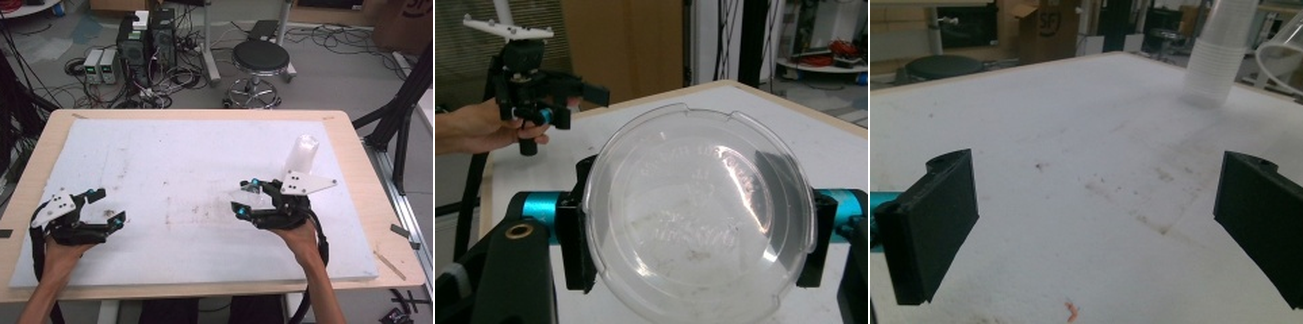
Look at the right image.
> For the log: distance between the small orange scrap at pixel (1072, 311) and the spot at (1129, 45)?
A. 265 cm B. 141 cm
A.
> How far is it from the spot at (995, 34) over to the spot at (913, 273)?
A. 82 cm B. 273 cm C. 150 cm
B.
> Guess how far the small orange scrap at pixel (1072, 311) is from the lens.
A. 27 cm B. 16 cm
B.
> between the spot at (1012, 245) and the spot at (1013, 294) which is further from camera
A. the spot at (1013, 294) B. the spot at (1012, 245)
B.
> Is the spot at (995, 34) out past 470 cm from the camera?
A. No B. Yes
A.
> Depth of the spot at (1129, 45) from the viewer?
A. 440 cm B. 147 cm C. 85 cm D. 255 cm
D.
